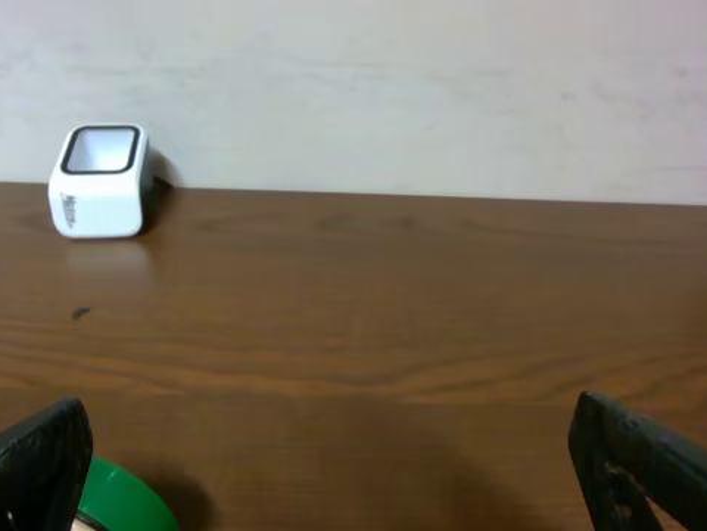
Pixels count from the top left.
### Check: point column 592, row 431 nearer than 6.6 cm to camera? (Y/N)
N

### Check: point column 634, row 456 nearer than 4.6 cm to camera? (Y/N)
N

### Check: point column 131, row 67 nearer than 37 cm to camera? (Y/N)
N

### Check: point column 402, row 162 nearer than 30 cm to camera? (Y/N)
N

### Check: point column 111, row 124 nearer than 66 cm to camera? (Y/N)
Y

